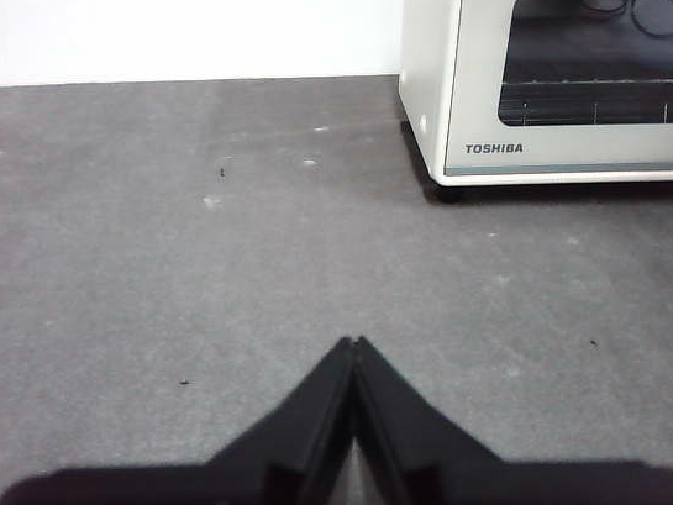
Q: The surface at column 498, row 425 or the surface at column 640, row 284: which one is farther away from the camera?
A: The surface at column 640, row 284.
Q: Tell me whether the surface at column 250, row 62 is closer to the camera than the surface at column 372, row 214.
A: No.
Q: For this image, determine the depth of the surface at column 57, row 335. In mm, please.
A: Approximately 311 mm.
